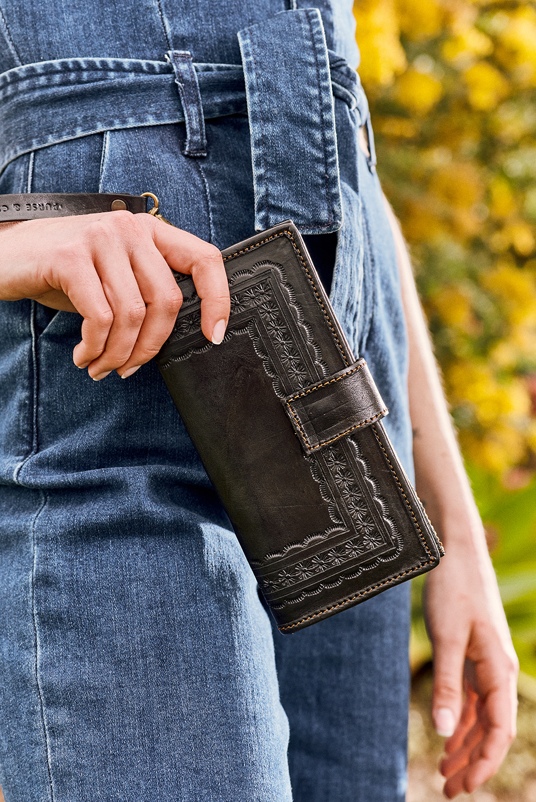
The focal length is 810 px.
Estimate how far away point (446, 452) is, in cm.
57.9
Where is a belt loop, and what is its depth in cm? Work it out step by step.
Position in the image: (190, 101)
Endpoints: (180, 51), (199, 156)
Size in the image = sqrt((199 - 180)^2 + (156 - 51)^2) = 107 px
True size: about 5.6 cm
Depth = focal length * true size / size in the image = 810 * 5.6 / 107 = 42.4 cm
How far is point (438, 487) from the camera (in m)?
0.575
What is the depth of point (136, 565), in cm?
38.9
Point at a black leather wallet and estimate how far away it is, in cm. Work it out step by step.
Position in the image: (295, 439)
Endpoints: (227, 250), (355, 603)
Size in the image = sqrt((355 - 227)^2 + (603 - 250)^2) = 375 px
True size: about 18.9 cm
Depth = focal length * true size / size in the image = 810 * 18.9 / 375 = 40.8 cm
